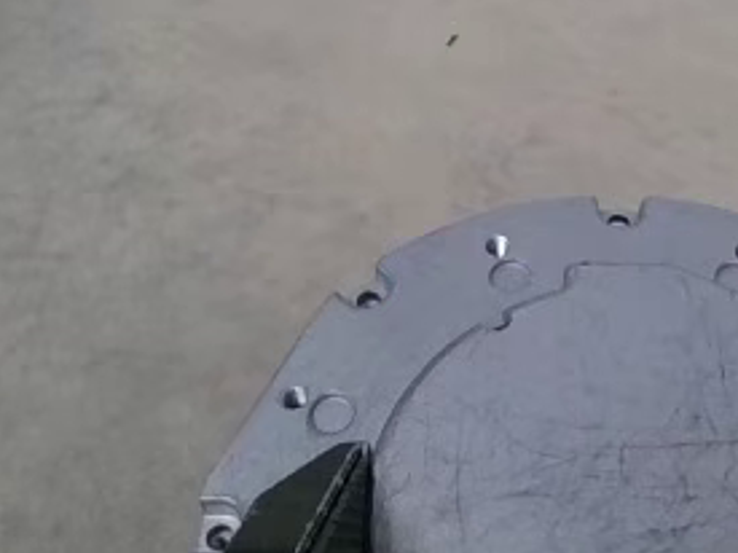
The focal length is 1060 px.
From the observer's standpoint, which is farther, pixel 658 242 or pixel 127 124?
pixel 127 124

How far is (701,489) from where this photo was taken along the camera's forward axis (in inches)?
3.71

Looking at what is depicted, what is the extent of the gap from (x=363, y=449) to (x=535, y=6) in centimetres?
11.5

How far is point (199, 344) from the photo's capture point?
15.3 cm

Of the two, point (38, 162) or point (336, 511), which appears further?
point (38, 162)

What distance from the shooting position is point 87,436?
145 millimetres

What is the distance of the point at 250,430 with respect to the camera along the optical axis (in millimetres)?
109

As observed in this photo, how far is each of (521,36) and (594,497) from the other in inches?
4.38

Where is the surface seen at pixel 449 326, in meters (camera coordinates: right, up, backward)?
(0.009, -0.005, -0.113)

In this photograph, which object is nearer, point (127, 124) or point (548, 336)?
point (548, 336)

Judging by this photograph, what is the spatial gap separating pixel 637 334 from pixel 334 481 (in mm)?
35

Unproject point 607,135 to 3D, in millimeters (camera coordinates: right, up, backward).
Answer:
(39, 23, -173)

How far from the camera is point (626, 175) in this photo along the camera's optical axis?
0.168m

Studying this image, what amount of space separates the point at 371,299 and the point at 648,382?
33mm

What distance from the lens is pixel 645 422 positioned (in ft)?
0.325

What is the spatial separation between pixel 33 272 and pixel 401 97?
0.210ft

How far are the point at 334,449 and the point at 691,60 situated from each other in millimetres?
115

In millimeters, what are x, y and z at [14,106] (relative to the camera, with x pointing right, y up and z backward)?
(-57, 28, -185)

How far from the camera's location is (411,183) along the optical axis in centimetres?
17.0

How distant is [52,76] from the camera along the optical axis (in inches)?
7.45

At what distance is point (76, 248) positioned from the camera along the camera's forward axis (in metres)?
0.165
